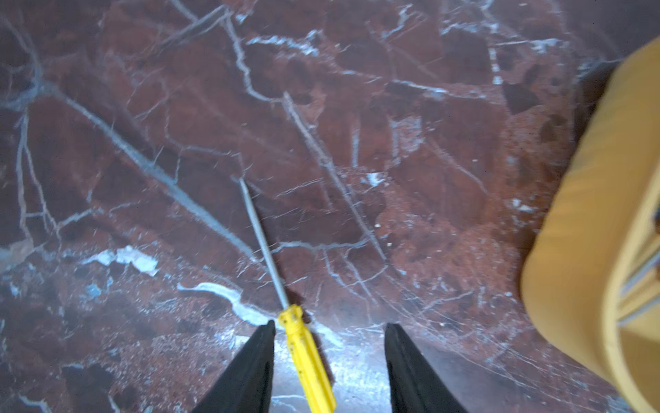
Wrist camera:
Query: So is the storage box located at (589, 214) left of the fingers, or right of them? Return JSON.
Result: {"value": "right"}
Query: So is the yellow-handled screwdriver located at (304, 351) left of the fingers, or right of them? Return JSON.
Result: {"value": "left"}
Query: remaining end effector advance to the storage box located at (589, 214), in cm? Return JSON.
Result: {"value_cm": 5.4}
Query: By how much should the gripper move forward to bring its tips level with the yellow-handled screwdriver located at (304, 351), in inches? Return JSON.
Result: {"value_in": 1.3}
